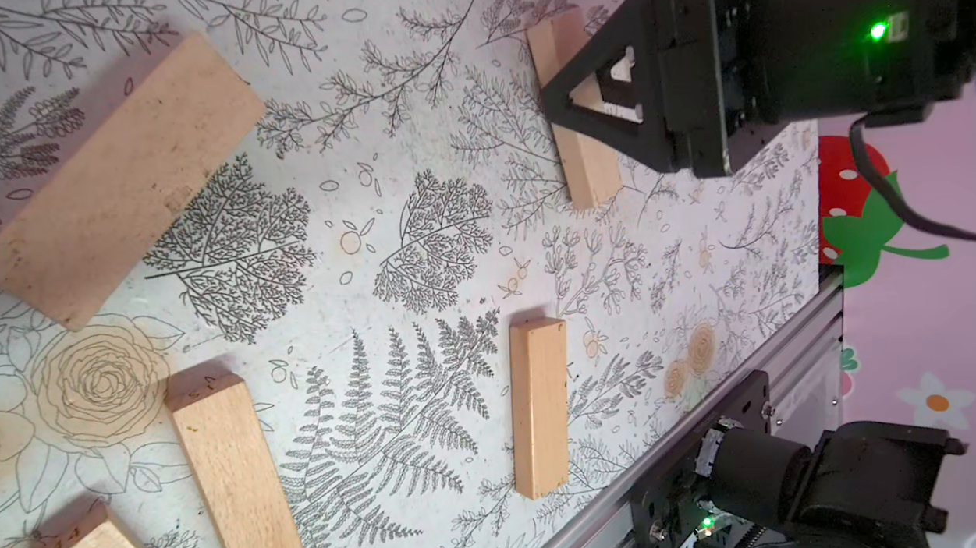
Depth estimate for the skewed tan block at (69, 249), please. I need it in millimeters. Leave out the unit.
147
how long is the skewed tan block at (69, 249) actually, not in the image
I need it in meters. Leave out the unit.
0.087
